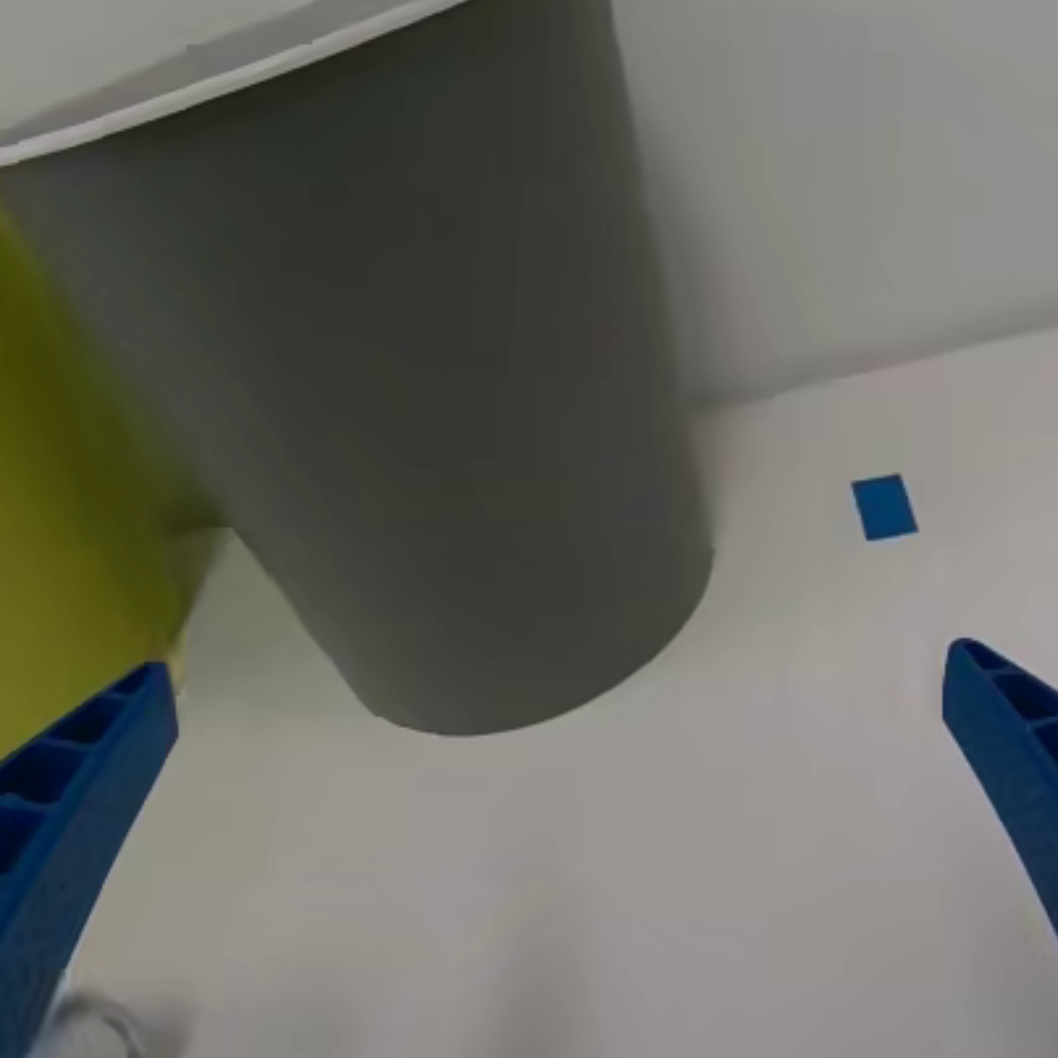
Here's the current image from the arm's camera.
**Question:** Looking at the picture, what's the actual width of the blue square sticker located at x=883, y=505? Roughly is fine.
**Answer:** 2 cm

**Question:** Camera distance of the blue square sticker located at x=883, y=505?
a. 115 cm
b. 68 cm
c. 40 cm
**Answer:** c. 40 cm

